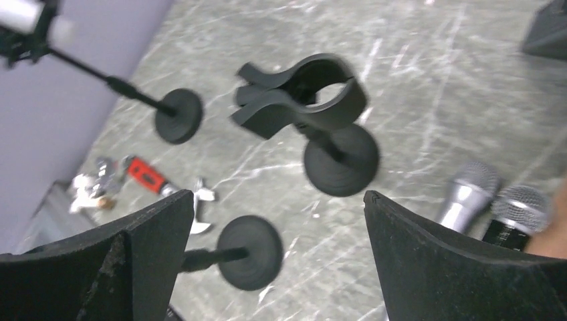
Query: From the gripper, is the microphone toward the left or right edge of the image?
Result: Right
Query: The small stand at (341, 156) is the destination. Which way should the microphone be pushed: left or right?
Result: Left
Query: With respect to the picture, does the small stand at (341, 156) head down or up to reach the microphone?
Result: Down
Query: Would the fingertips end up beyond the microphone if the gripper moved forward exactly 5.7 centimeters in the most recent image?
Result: No
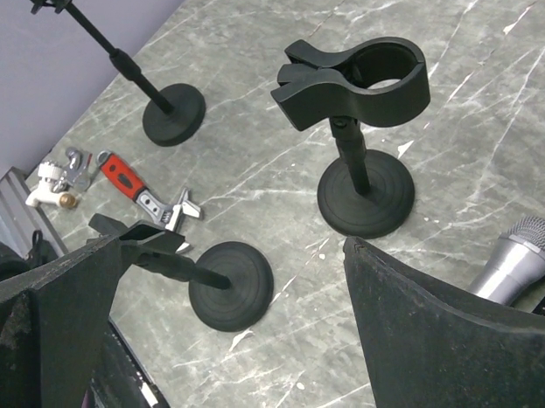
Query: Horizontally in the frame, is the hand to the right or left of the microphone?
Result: Left
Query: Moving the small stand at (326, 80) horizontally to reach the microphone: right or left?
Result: Right
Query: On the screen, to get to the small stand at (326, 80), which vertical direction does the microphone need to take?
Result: Up
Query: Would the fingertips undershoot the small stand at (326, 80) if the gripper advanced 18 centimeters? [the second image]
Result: No
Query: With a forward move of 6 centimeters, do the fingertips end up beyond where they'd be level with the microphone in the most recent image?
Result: No
